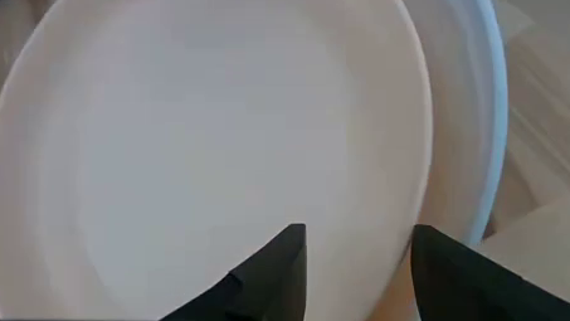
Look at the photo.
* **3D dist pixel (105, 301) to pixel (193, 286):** 1.5 inches.
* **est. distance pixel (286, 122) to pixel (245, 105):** 0.8 inches.
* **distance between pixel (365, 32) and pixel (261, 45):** 1.7 inches.
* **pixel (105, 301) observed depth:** 6.3 inches.
